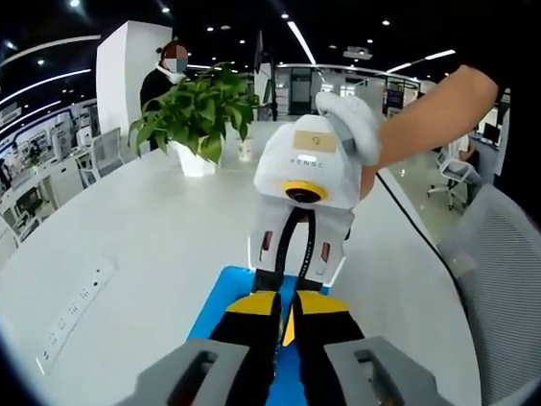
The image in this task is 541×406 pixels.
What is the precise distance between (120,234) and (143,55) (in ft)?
10.71

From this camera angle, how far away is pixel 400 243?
31.0 cm

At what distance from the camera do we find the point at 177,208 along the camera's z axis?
17.75 inches

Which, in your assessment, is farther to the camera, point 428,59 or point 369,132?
point 428,59

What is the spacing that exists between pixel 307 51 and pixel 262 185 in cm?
587.4

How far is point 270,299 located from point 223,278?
133mm

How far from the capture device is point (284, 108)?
565.5 cm

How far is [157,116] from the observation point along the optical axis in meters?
0.46

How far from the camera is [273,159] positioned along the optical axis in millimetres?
117

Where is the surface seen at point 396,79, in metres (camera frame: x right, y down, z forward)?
(3.510, -3.532, 4.125)

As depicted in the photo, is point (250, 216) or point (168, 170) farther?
point (168, 170)

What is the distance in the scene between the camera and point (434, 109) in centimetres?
15.5

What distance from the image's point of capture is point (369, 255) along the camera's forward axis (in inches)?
11.65

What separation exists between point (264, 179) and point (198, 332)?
0.525 feet

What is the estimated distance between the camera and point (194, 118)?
467 mm

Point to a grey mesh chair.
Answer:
[522, 286]

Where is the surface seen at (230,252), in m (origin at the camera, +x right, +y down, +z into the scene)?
(-0.066, 0.082, 0.324)

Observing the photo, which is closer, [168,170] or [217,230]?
[217,230]
